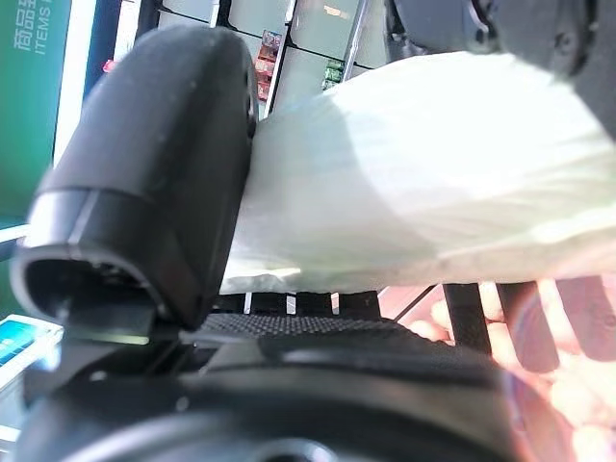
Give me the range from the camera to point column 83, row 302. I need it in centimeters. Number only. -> 4.9
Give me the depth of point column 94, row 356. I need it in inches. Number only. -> 1.9
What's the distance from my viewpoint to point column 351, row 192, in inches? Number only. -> 3.1
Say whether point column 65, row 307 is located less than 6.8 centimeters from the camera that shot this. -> yes
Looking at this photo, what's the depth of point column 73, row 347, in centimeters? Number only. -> 4.7
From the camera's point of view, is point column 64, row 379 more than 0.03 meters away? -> yes
